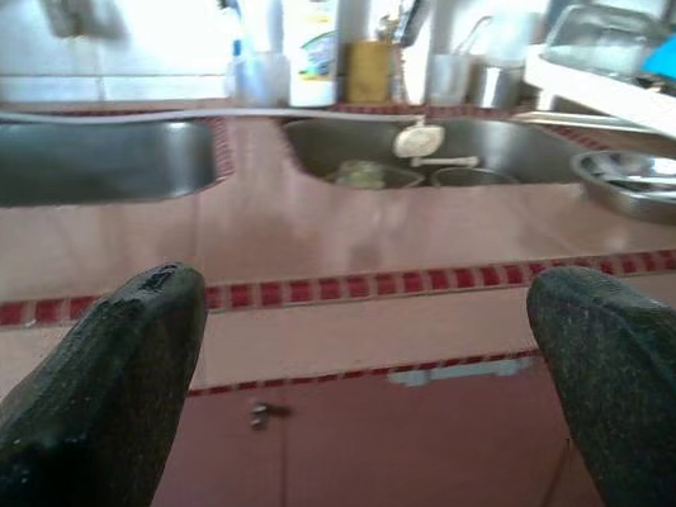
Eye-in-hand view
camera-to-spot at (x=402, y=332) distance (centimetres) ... 35.9
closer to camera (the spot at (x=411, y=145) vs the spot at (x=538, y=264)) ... spot at (x=538, y=264)
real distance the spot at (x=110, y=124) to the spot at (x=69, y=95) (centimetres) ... 11.7
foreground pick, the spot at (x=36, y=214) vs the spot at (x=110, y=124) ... spot at (x=36, y=214)
